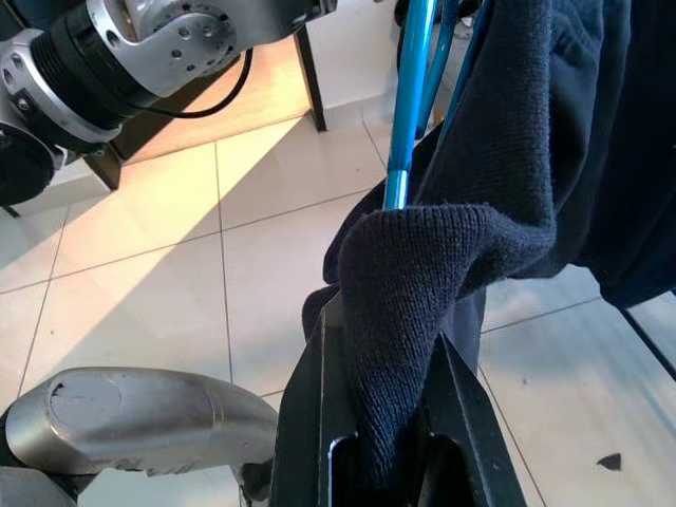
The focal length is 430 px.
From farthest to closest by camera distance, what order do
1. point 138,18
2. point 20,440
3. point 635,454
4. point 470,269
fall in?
point 635,454 > point 20,440 > point 138,18 > point 470,269

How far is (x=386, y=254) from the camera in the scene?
65mm

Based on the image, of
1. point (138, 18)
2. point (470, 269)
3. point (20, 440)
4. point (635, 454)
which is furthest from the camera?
point (635, 454)

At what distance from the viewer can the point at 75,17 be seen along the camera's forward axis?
216 millimetres

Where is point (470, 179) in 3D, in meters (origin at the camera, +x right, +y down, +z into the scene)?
(0.028, -0.015, 0.091)

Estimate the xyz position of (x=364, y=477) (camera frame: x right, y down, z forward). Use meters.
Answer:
(0.004, 0.035, 0.065)

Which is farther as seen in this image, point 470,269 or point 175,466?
point 175,466

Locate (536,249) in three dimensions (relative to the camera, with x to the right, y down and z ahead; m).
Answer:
(0.037, 0.000, 0.079)

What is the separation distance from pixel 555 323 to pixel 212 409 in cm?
76.0

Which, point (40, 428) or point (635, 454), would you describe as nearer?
point (40, 428)

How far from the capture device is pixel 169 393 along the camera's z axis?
0.401m

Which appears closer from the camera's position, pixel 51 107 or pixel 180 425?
pixel 51 107

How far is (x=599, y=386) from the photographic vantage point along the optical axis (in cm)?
83.2

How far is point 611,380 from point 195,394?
0.801 m

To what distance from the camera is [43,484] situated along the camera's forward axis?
1.024 feet

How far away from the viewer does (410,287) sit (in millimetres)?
65

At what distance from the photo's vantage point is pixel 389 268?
0.065 metres

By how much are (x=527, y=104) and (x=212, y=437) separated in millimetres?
444

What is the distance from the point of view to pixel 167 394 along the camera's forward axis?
1.311 ft

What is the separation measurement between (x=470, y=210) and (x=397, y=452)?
0.128 ft

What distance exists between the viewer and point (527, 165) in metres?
0.085

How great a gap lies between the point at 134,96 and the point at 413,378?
23.7 centimetres

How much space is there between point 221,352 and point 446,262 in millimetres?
980
